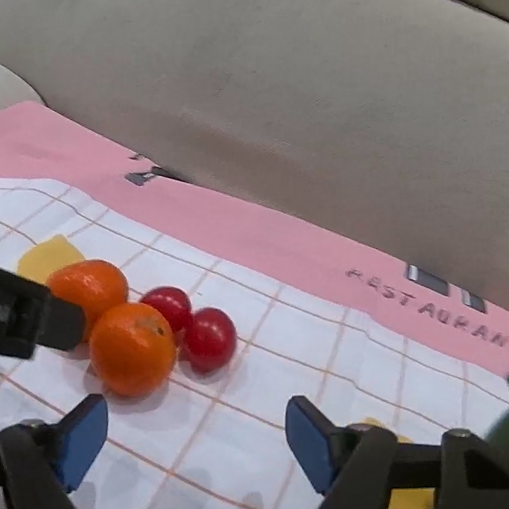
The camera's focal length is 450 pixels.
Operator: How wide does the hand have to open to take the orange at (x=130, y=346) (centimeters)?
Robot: 4.3 centimetres
